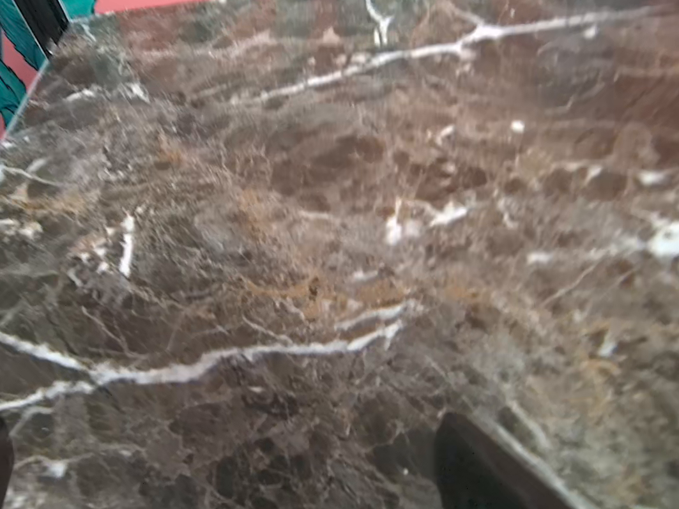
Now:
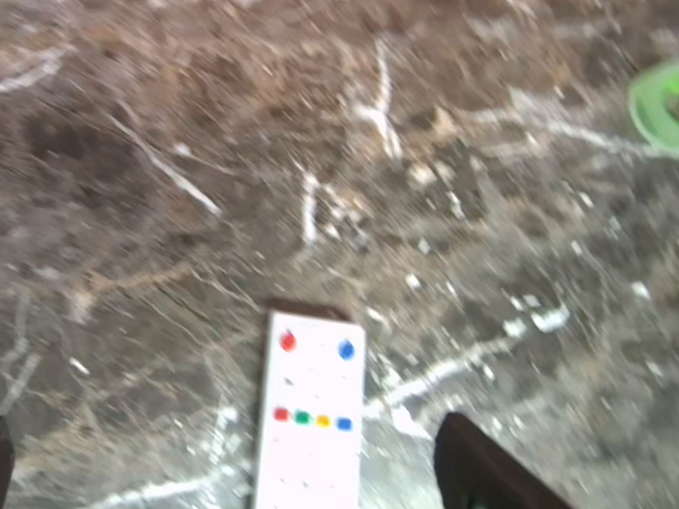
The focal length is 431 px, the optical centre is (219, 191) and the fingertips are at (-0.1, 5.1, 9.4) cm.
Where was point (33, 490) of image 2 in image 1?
out of view
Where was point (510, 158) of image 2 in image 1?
out of view
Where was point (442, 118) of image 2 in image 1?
out of view
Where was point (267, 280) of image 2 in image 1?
out of view
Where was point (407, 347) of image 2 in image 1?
out of view
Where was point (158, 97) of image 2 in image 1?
[575, 405]
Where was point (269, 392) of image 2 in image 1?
out of view
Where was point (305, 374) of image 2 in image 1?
out of view
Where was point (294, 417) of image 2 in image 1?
out of view
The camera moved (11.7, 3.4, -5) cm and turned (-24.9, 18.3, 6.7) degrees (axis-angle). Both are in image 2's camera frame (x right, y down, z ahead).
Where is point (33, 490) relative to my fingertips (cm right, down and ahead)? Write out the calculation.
Match in image 1: out of view, so can't triangulate
Depth by eye ≈ 22.1 cm
Right of the camera ≈ -9.5 cm
Down from the camera ≈ 14.4 cm
From the fingertips = (right, down, depth) - fingertips = (-9.5, 14.4, 22.1) - (-0.1, 5.1, 9.4) = (-9.4, 9.3, 12.7) cm
Between the fingers? no
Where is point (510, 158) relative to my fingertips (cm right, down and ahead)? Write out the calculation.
Match in image 1: out of view, so can't triangulate
Depth by eye ≈ 26.3 cm
Right of the camera ≈ 17.9 cm
Down from the camera ≈ -1.9 cm
From the fingertips = (right, down, depth) - fingertips = (17.9, -1.9, 26.3) - (-0.1, 5.1, 9.4) = (18.0, -7.0, 16.9) cm
Between the fingers? no
